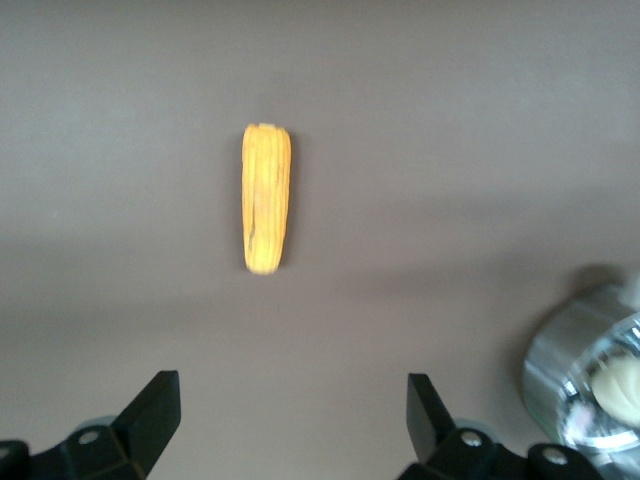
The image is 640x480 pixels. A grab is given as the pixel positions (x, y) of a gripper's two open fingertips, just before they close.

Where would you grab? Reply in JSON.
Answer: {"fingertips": [[235, 197], [298, 201]]}

